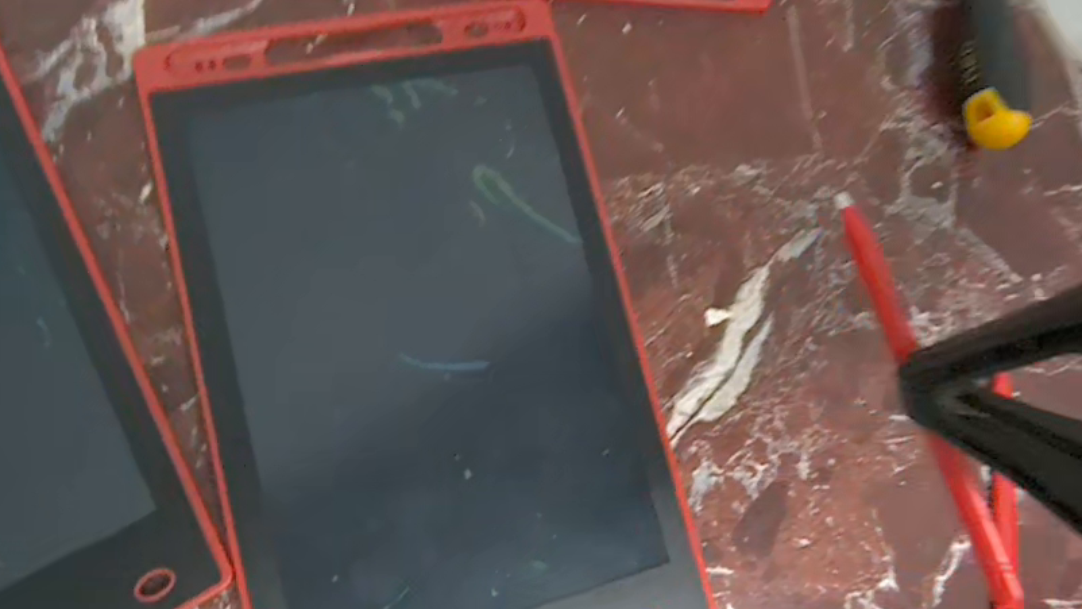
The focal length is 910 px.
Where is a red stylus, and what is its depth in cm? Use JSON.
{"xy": [985, 516], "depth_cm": 32.9}
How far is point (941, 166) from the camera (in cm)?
36.7
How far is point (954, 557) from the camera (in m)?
0.331
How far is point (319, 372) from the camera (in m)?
0.287
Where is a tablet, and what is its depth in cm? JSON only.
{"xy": [455, 494], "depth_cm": 28.9}
